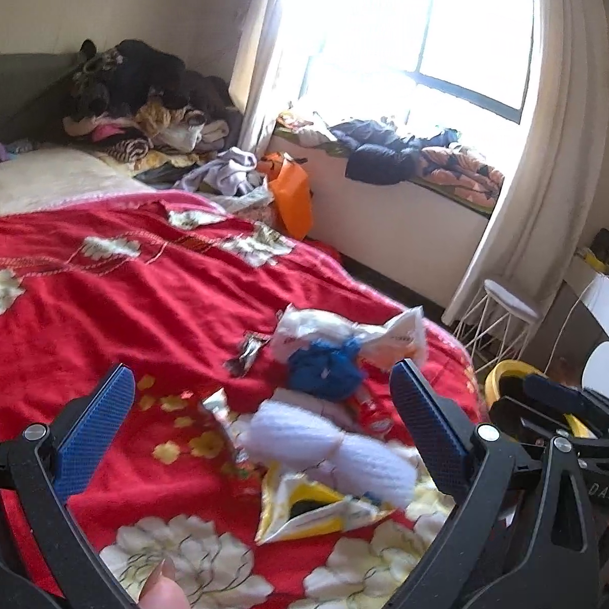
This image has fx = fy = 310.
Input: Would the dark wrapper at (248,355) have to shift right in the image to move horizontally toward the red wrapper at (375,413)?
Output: Yes.
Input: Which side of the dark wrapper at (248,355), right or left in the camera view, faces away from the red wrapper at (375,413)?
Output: Left.
